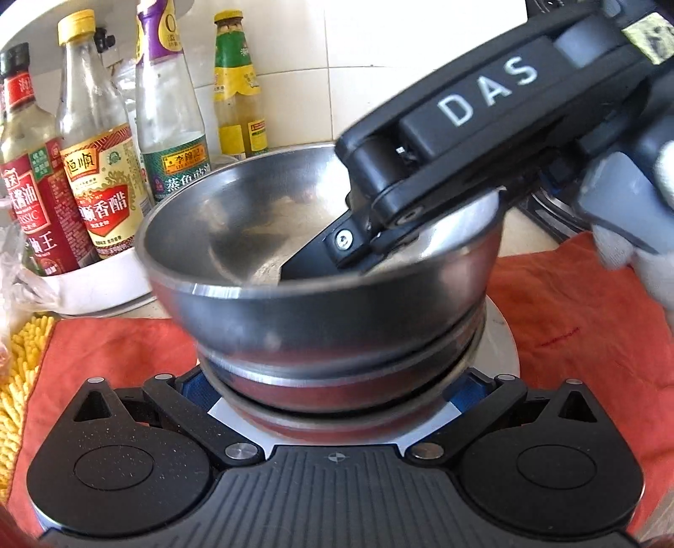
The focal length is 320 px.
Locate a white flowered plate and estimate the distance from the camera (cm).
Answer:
(504,337), 15.1 cm

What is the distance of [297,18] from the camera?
33.6 cm

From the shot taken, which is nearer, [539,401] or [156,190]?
[539,401]

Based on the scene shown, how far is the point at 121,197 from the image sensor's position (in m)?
0.190

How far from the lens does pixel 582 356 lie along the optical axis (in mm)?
166

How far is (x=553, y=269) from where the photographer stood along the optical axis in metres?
0.244

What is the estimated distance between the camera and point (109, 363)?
0.166 meters

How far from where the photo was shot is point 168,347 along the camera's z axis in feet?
0.629

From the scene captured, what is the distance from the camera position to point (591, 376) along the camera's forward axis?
0.505ft

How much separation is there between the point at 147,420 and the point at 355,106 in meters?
0.494

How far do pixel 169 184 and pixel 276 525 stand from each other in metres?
0.254

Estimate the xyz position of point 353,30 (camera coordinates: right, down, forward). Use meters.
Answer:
(0.026, -0.381, 0.361)

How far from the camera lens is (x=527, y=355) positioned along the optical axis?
0.572ft

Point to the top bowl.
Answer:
(320,295)

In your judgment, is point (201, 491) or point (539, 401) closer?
point (201, 491)

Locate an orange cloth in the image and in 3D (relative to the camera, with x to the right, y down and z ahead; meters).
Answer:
(569, 337), at (0.170, 0.039, 0.180)

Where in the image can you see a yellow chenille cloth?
(21, 380)

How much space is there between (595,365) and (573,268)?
0.405ft

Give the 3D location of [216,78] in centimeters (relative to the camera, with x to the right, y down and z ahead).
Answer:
(-15.3, -26.1, 31.8)

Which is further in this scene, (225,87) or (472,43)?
(472,43)

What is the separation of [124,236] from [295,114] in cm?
33.7
